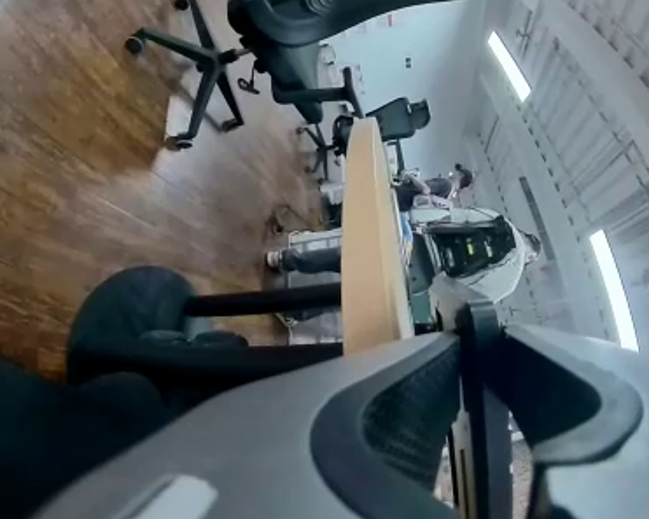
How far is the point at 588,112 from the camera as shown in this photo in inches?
61.26

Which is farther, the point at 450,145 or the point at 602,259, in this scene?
the point at 450,145

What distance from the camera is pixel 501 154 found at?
138.19 inches

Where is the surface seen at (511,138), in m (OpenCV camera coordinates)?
(2.669, -1.685, 2.904)

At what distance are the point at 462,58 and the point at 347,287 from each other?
4.763 meters

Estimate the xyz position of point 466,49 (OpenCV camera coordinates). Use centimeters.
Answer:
(208.0, -321.0, 284.1)

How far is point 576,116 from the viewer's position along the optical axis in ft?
5.740

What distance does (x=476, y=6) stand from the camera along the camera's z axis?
2122 millimetres

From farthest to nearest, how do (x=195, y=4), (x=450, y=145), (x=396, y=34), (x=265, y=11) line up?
1. (x=450, y=145)
2. (x=396, y=34)
3. (x=195, y=4)
4. (x=265, y=11)

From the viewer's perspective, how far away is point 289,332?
5.246 ft

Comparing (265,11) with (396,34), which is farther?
(396,34)

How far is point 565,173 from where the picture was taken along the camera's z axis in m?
2.258

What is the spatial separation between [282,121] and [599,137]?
3042 mm

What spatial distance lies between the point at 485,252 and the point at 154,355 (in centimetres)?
126.2

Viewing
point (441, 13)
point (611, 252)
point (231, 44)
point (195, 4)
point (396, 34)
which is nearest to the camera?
point (195, 4)

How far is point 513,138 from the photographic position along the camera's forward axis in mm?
2885

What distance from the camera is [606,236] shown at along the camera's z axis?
4.505 feet

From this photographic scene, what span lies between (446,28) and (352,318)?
441.3 cm

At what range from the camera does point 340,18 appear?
1.742 feet

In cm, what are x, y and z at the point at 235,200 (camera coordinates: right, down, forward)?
(-43.7, -27.5, 126.1)

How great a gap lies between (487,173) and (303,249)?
392.6 centimetres

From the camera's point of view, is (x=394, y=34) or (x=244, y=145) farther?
(x=394, y=34)

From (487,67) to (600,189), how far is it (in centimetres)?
286.1
